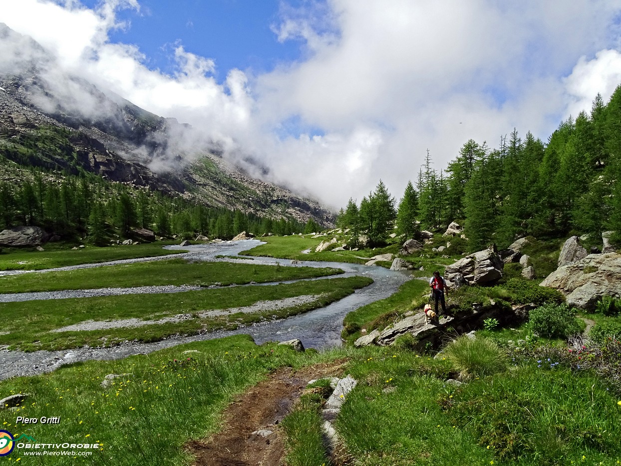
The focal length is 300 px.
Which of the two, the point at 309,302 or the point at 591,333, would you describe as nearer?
the point at 591,333

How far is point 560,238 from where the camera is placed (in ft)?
163

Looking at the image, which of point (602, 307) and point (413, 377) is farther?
point (602, 307)

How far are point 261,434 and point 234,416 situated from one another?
154cm

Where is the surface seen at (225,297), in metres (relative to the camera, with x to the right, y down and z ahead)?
(-11.98, 9.24, 43.71)

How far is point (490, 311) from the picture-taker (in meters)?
19.8

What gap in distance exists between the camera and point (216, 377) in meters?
13.2

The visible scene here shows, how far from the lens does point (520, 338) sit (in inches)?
666

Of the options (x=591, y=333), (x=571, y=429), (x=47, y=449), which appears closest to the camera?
(x=571, y=429)

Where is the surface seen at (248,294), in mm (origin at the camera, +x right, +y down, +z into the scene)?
(-9094, 9181, 45347)

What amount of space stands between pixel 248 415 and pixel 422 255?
67.9 m

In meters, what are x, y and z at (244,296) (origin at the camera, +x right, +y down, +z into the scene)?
(-9.41, 9.21, 44.11)

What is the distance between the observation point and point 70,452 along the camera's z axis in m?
8.74

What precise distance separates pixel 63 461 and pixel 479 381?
37.6ft

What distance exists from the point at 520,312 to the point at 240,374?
18.7m

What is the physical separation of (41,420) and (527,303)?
26.4 m

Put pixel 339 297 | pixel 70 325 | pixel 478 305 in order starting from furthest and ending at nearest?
1. pixel 339 297
2. pixel 70 325
3. pixel 478 305

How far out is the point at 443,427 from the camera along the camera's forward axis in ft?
23.7

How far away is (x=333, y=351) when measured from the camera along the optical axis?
55.3ft

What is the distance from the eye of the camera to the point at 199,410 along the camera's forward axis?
411 inches

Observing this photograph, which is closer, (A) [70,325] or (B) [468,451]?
(B) [468,451]

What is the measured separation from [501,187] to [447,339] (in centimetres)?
6585

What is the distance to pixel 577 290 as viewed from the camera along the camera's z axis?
2168cm
